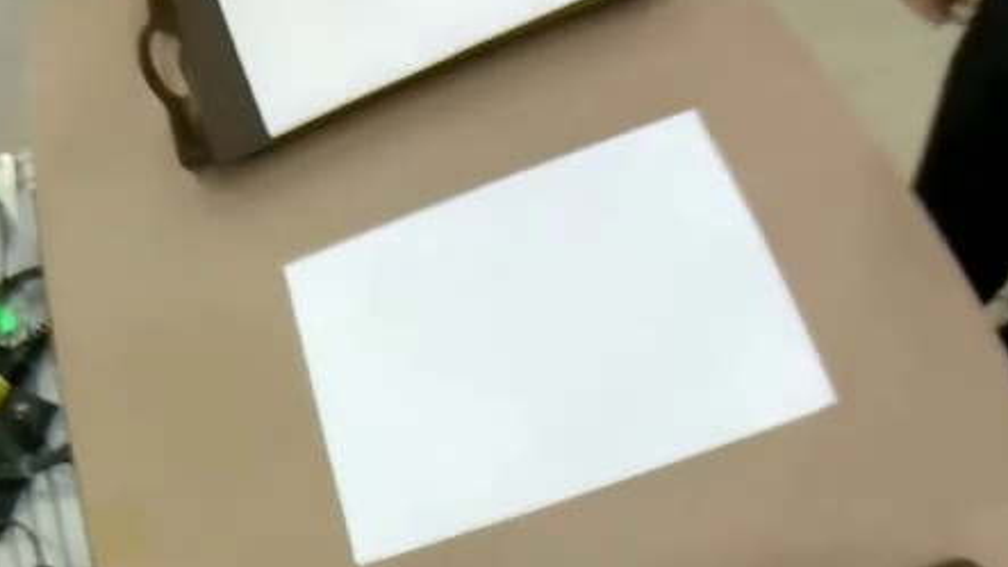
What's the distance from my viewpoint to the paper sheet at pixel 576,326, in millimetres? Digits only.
480
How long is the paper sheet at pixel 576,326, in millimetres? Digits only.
297
